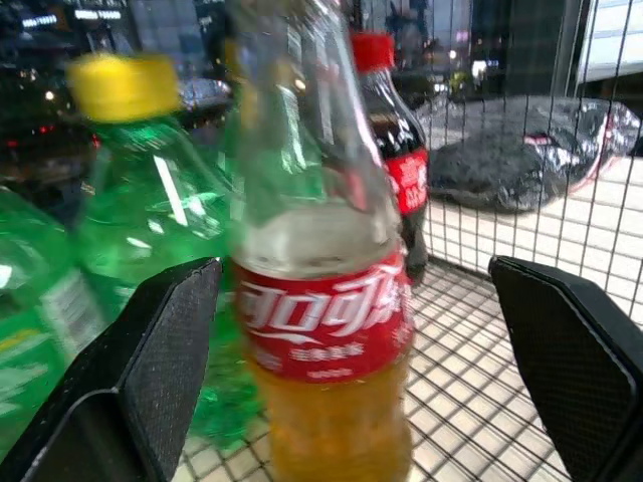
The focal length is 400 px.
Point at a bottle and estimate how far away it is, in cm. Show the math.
Location: (325, 315)
Edge pixels: (233, 249), (397, 233)
Span in the image = √((397 - 233)² + (249 - 233)²) = 165 px
Actual span ≈ 4.7 cm
Distance = focal length · actual span / span in the image = 400 · 4.7 / 165 = 11.4 cm
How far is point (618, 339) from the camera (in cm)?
6.2
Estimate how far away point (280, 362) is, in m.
0.11
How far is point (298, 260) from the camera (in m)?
0.10
